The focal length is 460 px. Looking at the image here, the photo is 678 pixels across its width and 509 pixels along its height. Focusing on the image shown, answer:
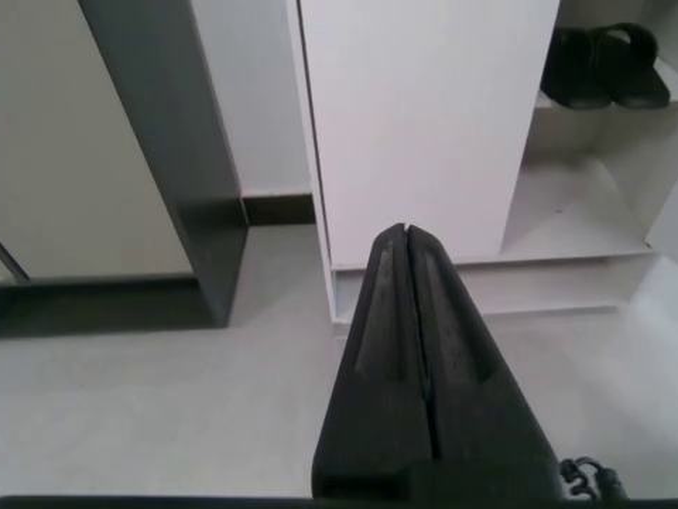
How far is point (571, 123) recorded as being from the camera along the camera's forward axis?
747 millimetres

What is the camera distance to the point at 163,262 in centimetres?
64.2

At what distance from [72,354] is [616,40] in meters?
0.898

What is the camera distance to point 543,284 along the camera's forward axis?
727mm

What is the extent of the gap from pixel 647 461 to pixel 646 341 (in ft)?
0.610

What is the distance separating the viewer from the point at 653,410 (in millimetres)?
610

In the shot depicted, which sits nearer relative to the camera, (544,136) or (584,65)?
(584,65)

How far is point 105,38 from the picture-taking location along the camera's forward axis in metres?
0.448

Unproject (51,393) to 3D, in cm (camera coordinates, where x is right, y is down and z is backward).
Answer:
(-41.9, 20.4, -69.6)

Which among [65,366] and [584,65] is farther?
[65,366]

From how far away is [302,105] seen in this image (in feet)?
1.598

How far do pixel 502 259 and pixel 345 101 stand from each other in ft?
1.045

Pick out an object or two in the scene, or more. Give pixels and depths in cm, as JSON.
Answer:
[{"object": "black slippers", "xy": [608, 67], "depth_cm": 54.3}]

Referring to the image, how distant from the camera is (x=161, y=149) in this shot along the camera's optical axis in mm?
552

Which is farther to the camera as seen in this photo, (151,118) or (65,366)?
(65,366)

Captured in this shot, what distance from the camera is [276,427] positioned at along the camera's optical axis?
636mm

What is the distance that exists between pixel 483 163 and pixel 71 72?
1.447 ft

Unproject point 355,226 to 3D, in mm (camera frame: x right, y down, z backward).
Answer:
(22, -36, -599)
